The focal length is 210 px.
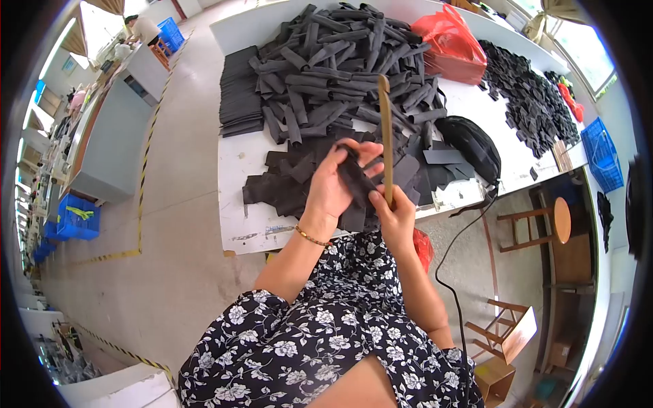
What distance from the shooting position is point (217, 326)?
0.743 ft

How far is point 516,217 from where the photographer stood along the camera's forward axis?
1211 mm

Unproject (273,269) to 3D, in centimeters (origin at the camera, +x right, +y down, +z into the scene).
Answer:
(-9.3, 11.2, 35.9)

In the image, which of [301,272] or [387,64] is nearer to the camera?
[301,272]

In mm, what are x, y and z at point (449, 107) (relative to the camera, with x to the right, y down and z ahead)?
(465, -368, 613)

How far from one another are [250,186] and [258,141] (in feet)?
0.520

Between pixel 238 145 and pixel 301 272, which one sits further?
pixel 238 145

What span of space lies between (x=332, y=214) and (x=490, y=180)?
1.890 feet

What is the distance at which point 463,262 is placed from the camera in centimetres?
120.9

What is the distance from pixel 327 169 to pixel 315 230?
10.2 cm

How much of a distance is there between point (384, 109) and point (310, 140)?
14.32 inches

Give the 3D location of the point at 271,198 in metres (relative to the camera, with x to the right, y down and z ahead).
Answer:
(-0.144, -0.022, 0.556)

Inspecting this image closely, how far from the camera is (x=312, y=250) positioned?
1.163 feet

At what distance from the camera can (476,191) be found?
1.803 ft

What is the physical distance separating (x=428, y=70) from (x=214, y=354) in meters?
1.017

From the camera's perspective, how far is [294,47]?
542 mm

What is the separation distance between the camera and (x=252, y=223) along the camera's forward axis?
561 mm

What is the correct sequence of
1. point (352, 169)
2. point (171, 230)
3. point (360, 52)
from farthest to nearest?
1. point (171, 230)
2. point (360, 52)
3. point (352, 169)

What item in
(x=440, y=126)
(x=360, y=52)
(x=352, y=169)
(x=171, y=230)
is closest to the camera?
(x=352, y=169)

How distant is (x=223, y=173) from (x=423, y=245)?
1.108m

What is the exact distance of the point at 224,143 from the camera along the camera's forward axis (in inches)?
25.19

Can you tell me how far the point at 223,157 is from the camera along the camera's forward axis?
2.045ft

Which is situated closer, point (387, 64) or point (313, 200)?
point (313, 200)
